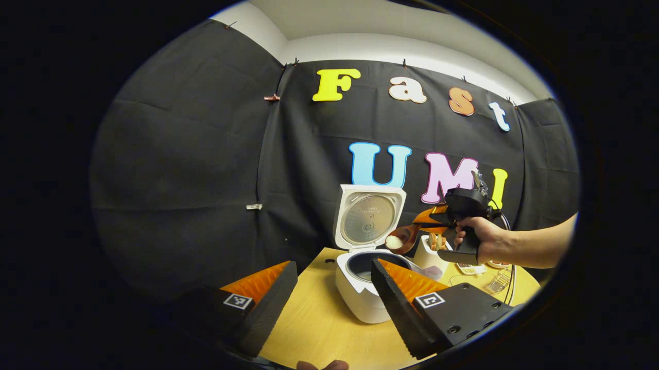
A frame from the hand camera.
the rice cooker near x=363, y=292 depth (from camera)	29.1 centimeters
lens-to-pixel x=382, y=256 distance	51.7 centimeters
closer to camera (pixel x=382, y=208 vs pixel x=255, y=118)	Pixel x=382, y=208
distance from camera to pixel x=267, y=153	87.1 centimeters
